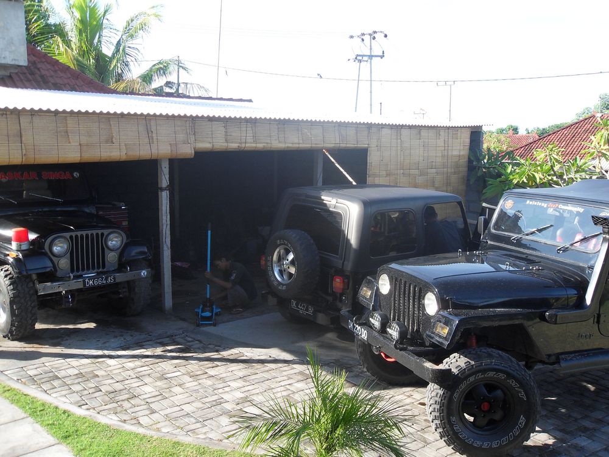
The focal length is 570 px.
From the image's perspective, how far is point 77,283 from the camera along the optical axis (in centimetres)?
689

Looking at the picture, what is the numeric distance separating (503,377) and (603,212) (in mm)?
1841

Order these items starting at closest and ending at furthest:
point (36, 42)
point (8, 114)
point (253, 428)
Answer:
1. point (253, 428)
2. point (8, 114)
3. point (36, 42)

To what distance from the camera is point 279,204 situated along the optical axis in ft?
24.2

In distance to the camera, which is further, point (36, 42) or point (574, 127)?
point (574, 127)

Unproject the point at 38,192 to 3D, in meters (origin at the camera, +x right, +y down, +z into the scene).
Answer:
(-3.78, -0.52, 8.04)

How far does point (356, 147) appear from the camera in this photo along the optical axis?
9.76 metres

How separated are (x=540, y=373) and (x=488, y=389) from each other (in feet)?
6.56

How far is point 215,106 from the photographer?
1165cm

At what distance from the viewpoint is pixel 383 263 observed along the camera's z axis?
643cm

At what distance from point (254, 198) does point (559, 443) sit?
31.4 ft

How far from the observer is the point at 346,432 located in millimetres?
3586

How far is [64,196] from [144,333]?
255 centimetres

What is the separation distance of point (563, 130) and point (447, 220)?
24.4 m

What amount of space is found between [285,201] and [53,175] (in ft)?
11.7

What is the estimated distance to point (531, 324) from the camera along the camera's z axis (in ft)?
14.9

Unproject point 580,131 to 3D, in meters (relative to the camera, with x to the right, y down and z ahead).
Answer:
(13.23, -4.65, 27.06)

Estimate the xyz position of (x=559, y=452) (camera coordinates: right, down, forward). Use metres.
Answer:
(2.02, 1.77, 4.47)

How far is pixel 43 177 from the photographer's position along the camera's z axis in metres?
8.09

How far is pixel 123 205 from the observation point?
8.75m

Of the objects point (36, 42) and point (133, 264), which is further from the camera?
point (36, 42)

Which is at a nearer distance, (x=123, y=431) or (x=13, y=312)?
(x=123, y=431)

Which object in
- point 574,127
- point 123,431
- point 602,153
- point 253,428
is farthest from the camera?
point 574,127
